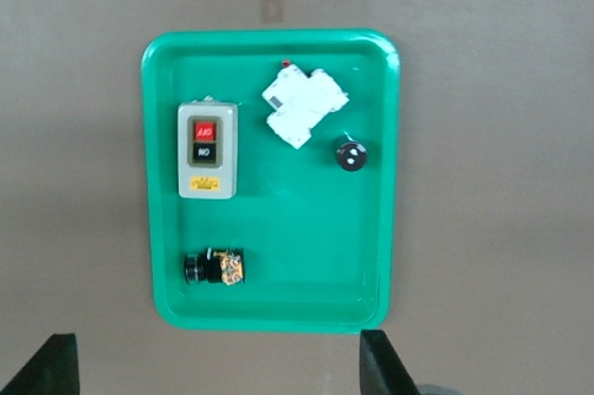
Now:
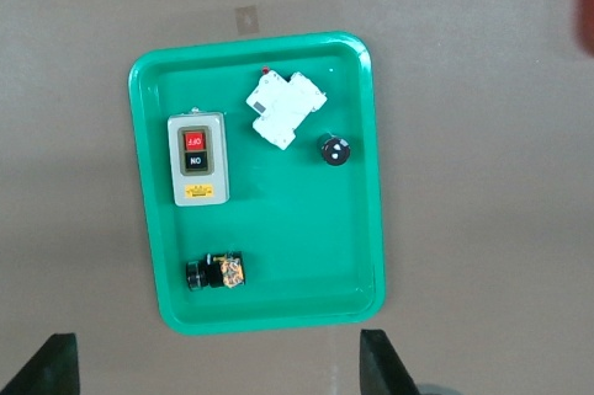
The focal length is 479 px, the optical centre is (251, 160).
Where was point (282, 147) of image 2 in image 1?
[296, 145]
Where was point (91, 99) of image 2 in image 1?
[103, 76]
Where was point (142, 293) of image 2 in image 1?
[138, 280]
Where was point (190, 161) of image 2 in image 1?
[198, 152]
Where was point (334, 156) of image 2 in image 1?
[350, 161]
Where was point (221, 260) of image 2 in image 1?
[221, 255]
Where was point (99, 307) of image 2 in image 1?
[93, 289]
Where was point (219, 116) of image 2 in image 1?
[233, 107]
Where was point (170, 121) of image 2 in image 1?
[181, 108]
